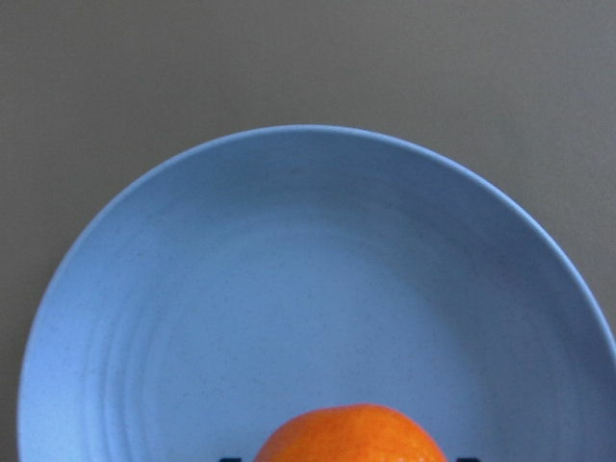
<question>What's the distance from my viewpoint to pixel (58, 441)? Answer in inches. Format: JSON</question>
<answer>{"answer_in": 7.0}</answer>
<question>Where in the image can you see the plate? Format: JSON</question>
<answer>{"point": [289, 289]}</answer>
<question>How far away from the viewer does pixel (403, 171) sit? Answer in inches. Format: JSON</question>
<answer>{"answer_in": 6.7}</answer>
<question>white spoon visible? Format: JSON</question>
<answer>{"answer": false}</answer>
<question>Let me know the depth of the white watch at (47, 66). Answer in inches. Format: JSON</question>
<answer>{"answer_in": null}</answer>
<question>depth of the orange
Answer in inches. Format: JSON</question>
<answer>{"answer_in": 6.0}</answer>
